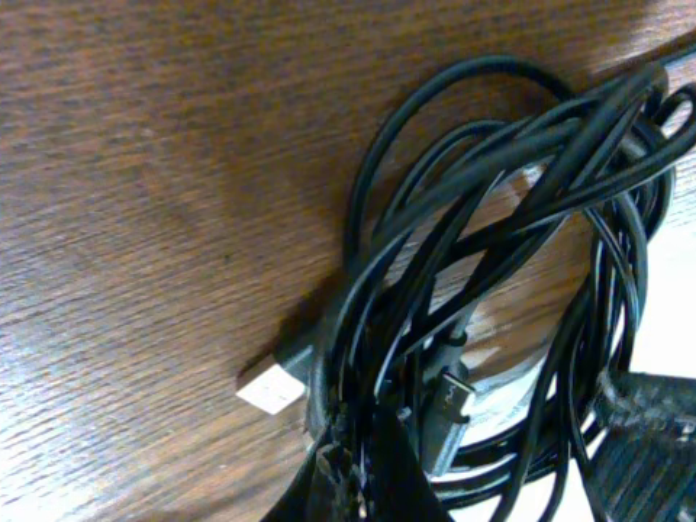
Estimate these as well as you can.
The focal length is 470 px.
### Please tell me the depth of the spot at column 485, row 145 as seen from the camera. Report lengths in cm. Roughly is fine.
10 cm

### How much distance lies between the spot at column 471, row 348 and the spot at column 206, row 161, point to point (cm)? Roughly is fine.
9 cm

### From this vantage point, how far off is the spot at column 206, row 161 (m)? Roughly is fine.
0.08 m

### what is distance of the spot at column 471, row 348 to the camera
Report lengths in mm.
131 mm

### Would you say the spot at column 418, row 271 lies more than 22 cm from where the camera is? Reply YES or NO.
NO

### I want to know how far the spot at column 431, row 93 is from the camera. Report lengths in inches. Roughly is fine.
4 in

